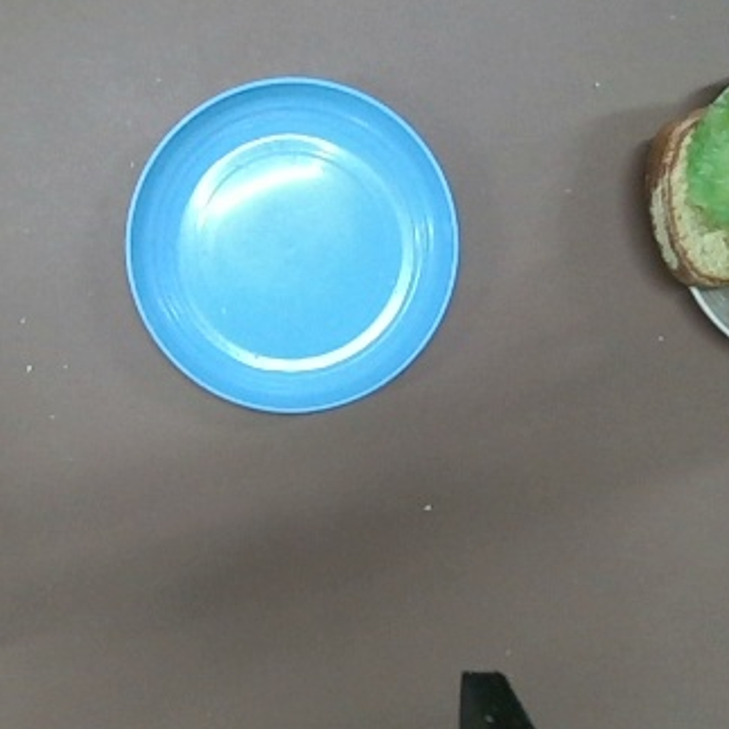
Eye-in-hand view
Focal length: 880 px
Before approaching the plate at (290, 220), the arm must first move 2.8 cm to the right and 11.4 cm up.
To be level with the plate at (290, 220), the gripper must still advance 38.0 cm.
